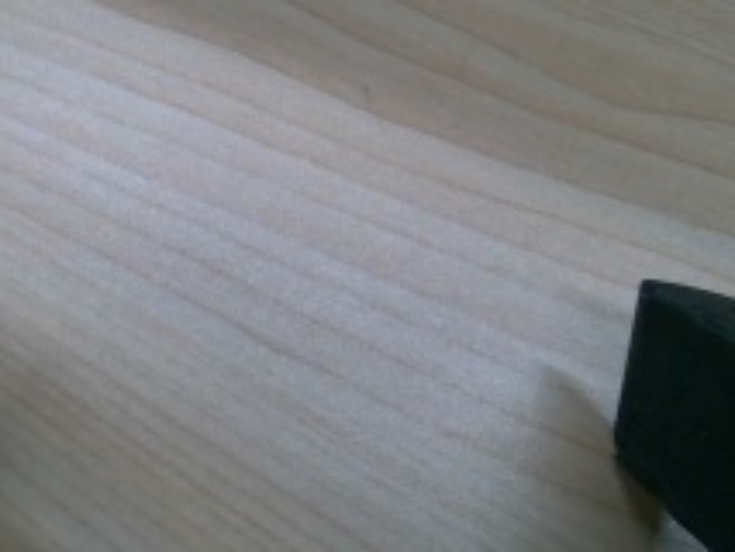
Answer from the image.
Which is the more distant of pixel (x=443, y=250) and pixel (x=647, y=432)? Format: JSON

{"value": "pixel (x=443, y=250)"}

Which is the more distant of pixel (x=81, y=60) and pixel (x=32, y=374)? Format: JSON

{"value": "pixel (x=81, y=60)"}

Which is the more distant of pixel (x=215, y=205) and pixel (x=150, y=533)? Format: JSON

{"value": "pixel (x=215, y=205)"}

